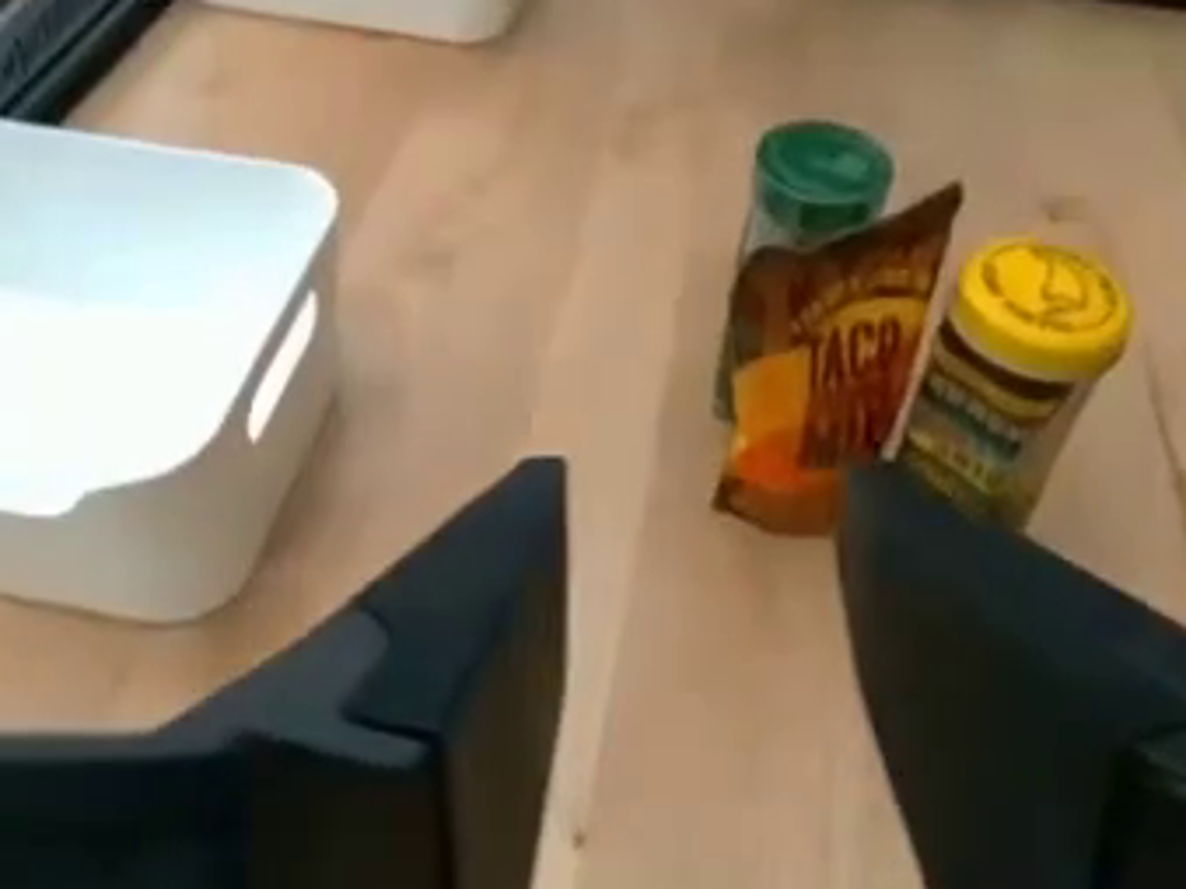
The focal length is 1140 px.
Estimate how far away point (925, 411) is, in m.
0.346
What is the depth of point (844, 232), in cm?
31.4
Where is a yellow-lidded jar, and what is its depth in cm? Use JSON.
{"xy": [1033, 330], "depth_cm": 30.5}
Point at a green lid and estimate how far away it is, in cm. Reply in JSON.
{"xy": [823, 162], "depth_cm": 35.5}
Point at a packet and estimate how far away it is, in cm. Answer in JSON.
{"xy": [823, 302], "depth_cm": 32.3}
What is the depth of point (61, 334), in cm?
42.4
